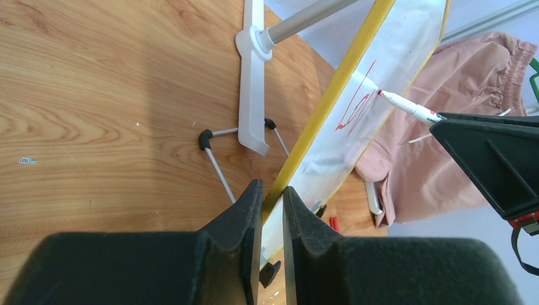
If the gripper were lined up over the white marker at (420, 112) but meant to reach the tiny white tag at (25, 160), which way should it shift in the image, right or left? Return JSON.
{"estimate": "left"}
Taking horizontal pixel position as a number rising toward the right, does the tiny white tag at (25, 160) score higher than the white marker at (420, 112)? Return JSON.
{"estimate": "no"}
